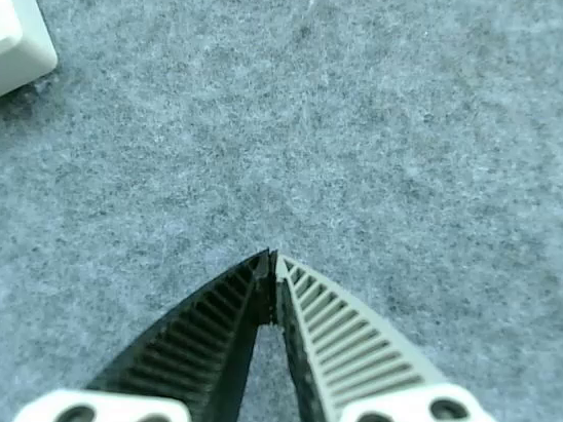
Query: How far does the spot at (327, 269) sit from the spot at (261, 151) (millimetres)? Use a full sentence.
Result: The segment joining the spot at (261, 151) and the spot at (327, 269) has a length of 40 mm.
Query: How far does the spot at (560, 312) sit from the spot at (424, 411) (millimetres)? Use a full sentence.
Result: The segment joining the spot at (424, 411) and the spot at (560, 312) has a length of 81 mm.
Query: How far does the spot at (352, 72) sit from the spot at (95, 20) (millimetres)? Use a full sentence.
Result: The segment joining the spot at (95, 20) and the spot at (352, 72) has a length of 81 mm.
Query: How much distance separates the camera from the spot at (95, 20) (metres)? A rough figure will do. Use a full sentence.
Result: In camera coordinates, the spot at (95, 20) has a depth of 0.14 m.
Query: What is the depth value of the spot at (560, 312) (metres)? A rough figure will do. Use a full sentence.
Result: Looking through the camera, the spot at (560, 312) is about 0.13 m away.
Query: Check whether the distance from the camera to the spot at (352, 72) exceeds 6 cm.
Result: yes
